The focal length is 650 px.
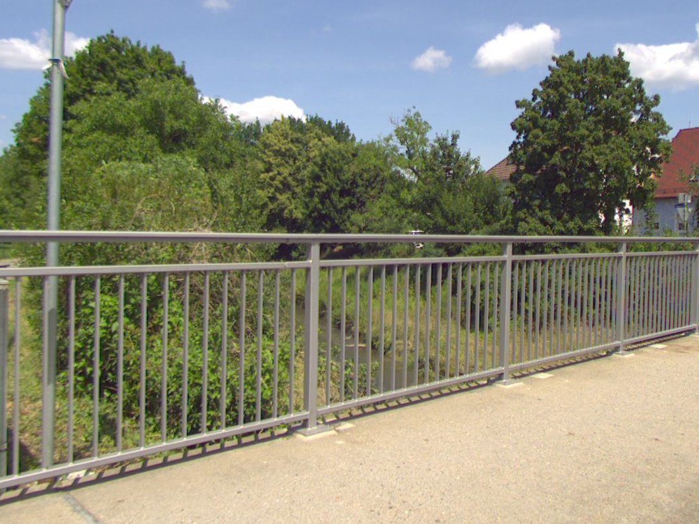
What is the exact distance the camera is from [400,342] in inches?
1359

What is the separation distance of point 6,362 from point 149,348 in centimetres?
281

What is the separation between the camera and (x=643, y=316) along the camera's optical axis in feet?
25.5

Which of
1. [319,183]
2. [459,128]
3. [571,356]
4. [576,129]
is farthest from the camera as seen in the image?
[319,183]

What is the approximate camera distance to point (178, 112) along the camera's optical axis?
35.2 m

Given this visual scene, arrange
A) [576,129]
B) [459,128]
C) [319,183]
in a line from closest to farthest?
[576,129]
[459,128]
[319,183]

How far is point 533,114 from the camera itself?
34.4 m

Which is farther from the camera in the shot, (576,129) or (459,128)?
(459,128)

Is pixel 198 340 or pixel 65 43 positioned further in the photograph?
pixel 198 340

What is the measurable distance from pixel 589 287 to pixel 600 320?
426mm

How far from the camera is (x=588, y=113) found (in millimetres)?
33259

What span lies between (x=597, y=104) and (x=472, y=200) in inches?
427

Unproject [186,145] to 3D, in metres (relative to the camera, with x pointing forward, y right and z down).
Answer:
(35.19, -8.70, -6.02)

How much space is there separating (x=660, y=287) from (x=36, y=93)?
62.7 metres

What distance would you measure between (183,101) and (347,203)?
111ft

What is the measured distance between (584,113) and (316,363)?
18.5m

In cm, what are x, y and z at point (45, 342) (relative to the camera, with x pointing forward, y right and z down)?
(724, -331, 84)

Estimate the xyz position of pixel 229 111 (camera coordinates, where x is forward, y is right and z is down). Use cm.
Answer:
(3556, -650, -789)

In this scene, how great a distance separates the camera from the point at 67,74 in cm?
355

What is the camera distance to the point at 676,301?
833 centimetres

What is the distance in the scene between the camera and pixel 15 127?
58.0 metres

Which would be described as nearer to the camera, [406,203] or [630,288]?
[630,288]

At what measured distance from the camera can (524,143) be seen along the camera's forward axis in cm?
3505
